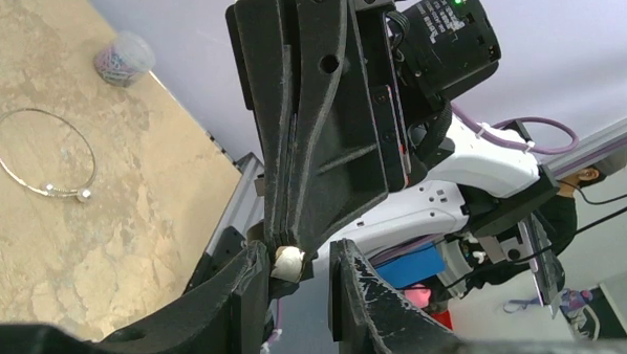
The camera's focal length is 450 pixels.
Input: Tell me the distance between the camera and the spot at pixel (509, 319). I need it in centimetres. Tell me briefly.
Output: It's 282.8 centimetres away.
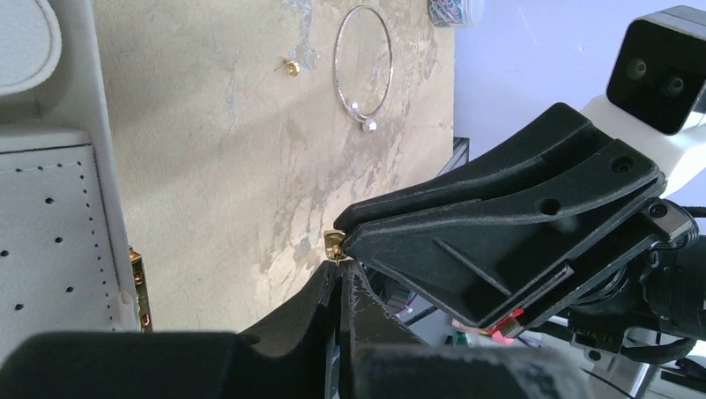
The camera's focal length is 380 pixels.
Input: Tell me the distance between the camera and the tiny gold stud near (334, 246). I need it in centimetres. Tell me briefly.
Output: It's 14.8 centimetres away.
